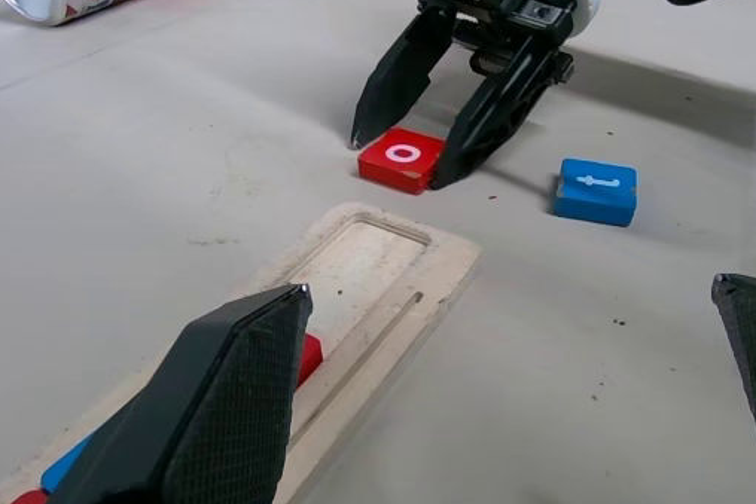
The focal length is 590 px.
[request] 2 inches of clearance, enough for the block at 597,192? Answer yes or no.
[reply] Yes
[request] Depth to the block at 597,192, please.
[reply] Approximately 9.1 inches
